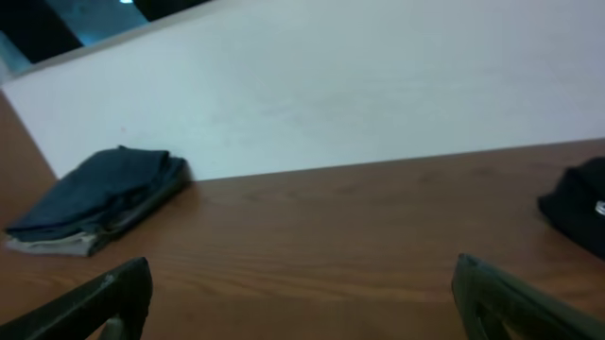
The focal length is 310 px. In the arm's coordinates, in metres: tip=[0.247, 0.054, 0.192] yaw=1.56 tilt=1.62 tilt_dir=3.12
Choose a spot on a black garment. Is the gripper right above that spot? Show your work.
Black garment: pixel (568, 207)
Going straight down, the gripper lands: below the picture
Gap right in the picture ≈ 0.259 m
Gap up in the picture ≈ 0.222 m
Picture right, in the arm's axes = (cos(yaw), sin(yaw)) = (cos(1.56), sin(1.56)) = (0.011, 1.000)
Picture up, in the arm's axes = (-sin(yaw), cos(yaw)) = (-1.000, 0.011)
Move = gap right × picture right + gap up × picture up = 0.259 × (0.011, 1.000) + 0.222 × (-1.000, 0.011) = (-0.219, 0.261) m
Target = tip + move = (0.247, 0.054) + (-0.219, 0.261) = (0.028, 0.315) m
Length of the move = √((-0.219)² + 0.261²) = 0.341 m
Lined up (within 0.02 m)? 0.341 ≥ 0.02, so no
